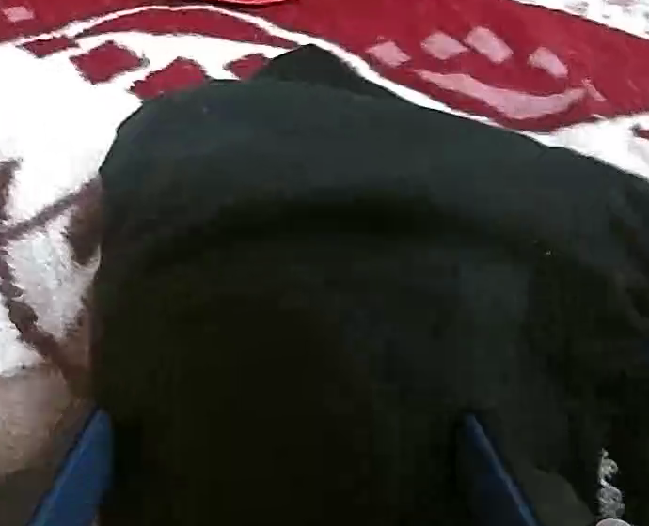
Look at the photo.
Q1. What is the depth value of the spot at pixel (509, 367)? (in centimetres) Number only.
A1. 12.4

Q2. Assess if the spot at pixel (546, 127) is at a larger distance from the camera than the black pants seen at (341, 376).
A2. Yes.

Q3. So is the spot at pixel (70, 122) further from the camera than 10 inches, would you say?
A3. No.

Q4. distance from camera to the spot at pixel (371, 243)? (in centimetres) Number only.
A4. 12.9

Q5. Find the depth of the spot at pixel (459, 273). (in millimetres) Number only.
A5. 129

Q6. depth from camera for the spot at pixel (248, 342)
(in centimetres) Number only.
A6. 11.8

